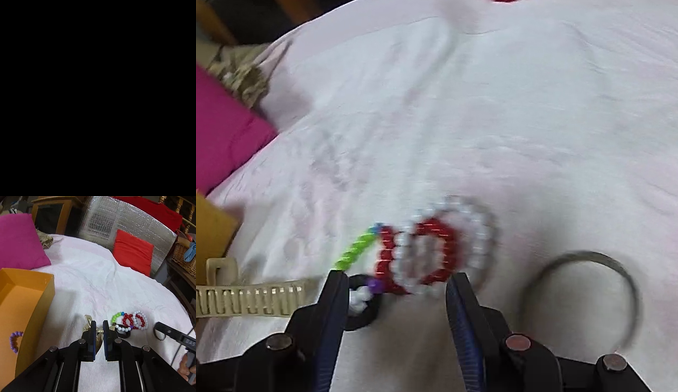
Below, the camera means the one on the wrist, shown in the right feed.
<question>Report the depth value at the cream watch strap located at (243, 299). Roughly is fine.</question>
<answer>0.19 meters</answer>
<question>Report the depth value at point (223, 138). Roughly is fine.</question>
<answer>0.45 meters</answer>
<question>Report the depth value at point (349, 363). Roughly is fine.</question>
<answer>0.18 meters</answer>
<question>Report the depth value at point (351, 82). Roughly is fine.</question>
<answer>0.47 meters</answer>
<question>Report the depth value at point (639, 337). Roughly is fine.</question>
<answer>0.12 meters</answer>
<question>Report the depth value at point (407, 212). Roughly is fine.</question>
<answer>0.24 meters</answer>
